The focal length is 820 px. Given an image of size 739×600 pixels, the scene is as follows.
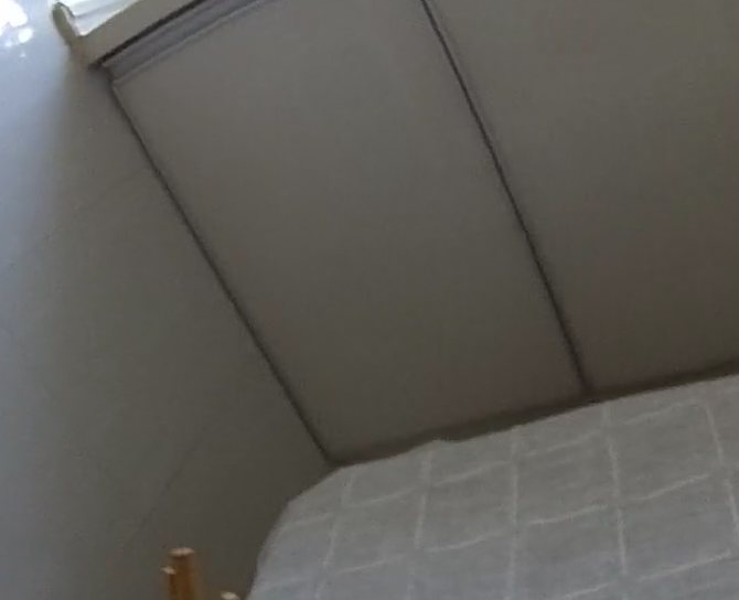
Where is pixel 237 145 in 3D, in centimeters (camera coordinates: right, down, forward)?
(-15.6, -18.9, 97.1)

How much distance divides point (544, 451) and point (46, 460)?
17.93 inches

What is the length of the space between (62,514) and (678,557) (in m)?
0.553

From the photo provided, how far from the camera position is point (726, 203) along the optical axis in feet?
2.826

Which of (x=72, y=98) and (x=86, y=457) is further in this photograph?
(x=72, y=98)

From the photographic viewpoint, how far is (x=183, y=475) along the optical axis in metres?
0.886

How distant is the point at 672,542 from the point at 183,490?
58.4 centimetres

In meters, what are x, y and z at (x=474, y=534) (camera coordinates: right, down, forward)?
(0.070, 0.155, 0.531)

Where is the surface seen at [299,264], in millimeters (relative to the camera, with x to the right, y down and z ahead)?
(-87, -46, 1026)

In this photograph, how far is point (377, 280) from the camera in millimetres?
1014

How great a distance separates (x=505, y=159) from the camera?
0.906 m

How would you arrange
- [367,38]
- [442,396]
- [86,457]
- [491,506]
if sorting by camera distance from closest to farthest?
1. [491,506]
2. [86,457]
3. [367,38]
4. [442,396]

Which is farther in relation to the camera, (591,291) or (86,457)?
(591,291)

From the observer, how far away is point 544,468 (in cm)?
55.8

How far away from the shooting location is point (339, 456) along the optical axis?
1.156 metres

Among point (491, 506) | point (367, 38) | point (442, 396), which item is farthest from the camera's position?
point (442, 396)

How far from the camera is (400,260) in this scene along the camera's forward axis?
994 millimetres

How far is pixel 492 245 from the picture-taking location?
957 millimetres

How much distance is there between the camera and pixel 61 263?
2.696ft

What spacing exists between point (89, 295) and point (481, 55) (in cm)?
48.2

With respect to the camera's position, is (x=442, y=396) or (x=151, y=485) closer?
(x=151, y=485)

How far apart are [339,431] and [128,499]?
0.393 metres

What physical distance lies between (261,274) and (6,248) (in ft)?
1.187
